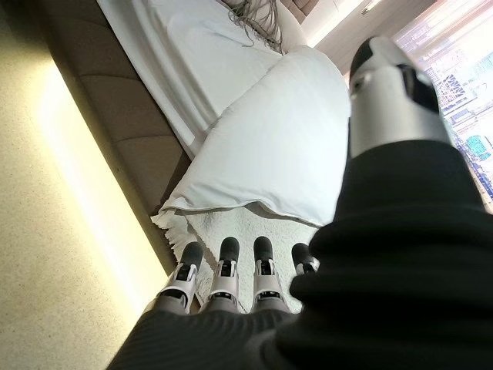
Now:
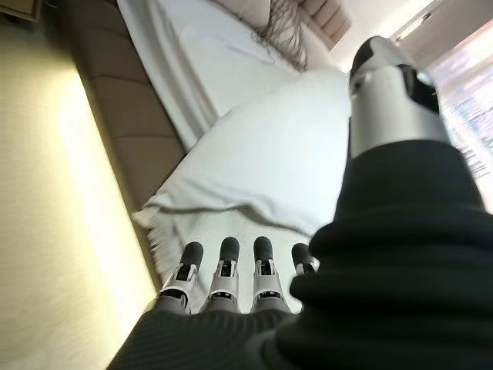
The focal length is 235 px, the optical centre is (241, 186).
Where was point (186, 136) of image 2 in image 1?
[183, 134]
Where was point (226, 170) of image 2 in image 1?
[234, 171]
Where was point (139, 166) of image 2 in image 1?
[144, 169]
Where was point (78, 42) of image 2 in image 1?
[56, 37]
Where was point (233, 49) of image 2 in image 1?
[216, 36]
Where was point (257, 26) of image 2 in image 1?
[234, 4]
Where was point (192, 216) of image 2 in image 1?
[206, 216]
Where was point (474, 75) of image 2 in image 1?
[433, 47]
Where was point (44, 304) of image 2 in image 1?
[72, 308]
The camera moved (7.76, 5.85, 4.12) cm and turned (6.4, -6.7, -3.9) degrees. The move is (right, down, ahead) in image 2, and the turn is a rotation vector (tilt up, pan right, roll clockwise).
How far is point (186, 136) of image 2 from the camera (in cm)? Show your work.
Same point in image 1: (183, 134)
Lens distortion: small
Corrected for the turn = (183, 134) rotated by (-6.4, 6.7, 3.9) degrees = (215, 159)
Disparity in x = 215 − 186 = 29 px
Pixels from centre = 215 − 241 = -26 px
Depth = (focal length × move right − pixels from centre × move ahead) / disparity = (235 × 7.76 − (-26) × 4.12) / 29 = (1823.6 − (-107.12)) / 29 = 1930.72 / 29 = 66.6 cm
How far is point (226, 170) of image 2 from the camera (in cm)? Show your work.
Same point in image 1: (234, 171)
Lens distortion: small
Corrected for the turn = (234, 171) rotated by (-6.4, 6.7, 3.9) degrees = (262, 198)
Disparity in x = 262 − 226 = 36 px
Pixels from centre = 262 − 241 = 21 px
Depth = (focal length × move right − pixels from centre × move ahead) / disparity = (235 × 7.76 − 21 × 4.12) / 36 = (1823.6 − 86.52) / 36 = 1737.08 / 36 = 48.3 cm
